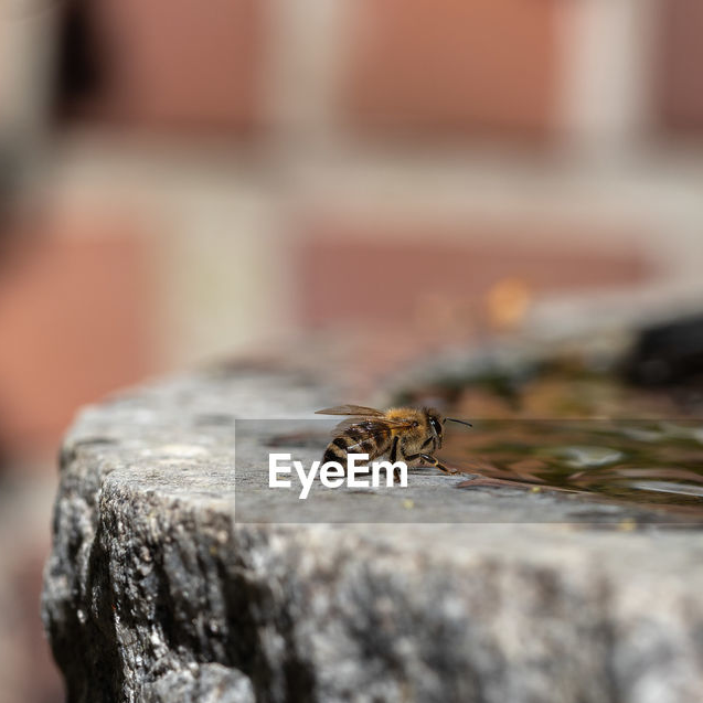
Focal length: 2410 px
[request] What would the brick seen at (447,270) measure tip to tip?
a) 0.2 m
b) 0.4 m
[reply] a)
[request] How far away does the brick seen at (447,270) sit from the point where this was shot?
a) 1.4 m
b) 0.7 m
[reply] a)
